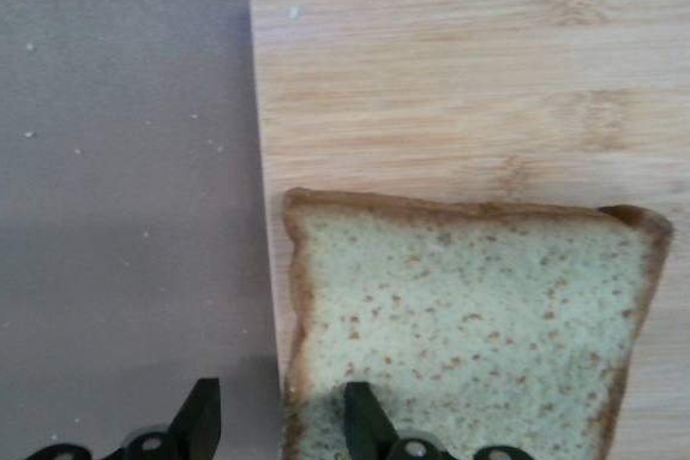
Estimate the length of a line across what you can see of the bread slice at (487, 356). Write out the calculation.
Real size ≈ 10.6 cm
Endpoints: (292, 356), (629, 357)
Size in the image = √((629 - 292)² + (357 - 356)²) = 337 px
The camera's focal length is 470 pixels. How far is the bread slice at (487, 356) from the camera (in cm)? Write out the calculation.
Distance from the camera = focal length × real size / size in the image = 470 × 10.6 / 337 = 14.8 cm
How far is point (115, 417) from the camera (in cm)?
19.0
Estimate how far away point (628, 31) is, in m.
0.14
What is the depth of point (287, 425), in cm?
15.6
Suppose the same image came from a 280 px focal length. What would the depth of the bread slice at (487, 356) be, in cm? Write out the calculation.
Distance from the camera = focal length × real size / size in the image = 280 × 10.6 / 337 = 8.8 cm
